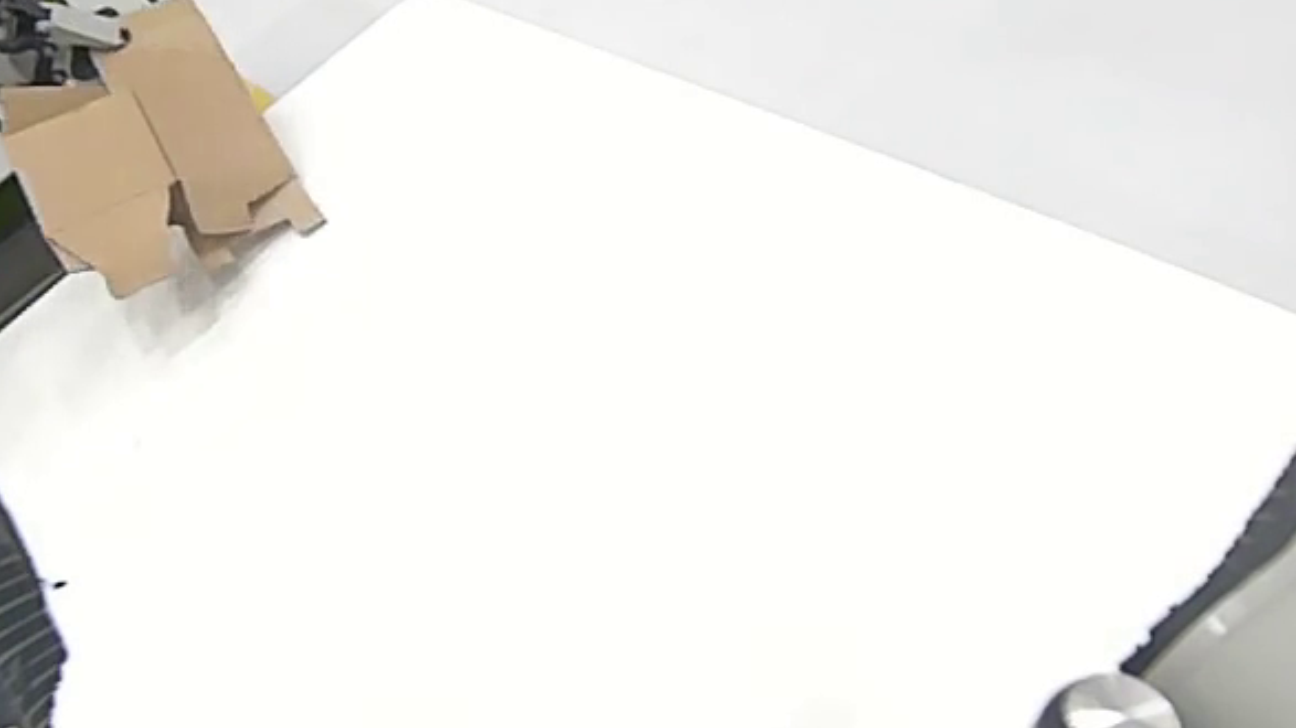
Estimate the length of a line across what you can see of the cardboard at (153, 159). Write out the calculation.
Real span ≈ 14.7 cm
Opposite edges: (41, 220), (259, 103)
Apparent span = sqrt((259 - 41)^2 + (220 - 103)^2) = 247 px
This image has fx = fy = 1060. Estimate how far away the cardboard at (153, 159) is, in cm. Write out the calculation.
Distance = focal length * real span / apparent span = 1060 * 14.7 / 247 = 63.1 cm
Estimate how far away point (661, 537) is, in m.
0.391
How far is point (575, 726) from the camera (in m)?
0.357
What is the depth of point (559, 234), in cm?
52.4
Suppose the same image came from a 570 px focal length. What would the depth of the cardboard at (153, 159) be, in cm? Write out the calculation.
Distance = focal length * real span / apparent span = 570 * 14.7 / 247 = 33.9 cm
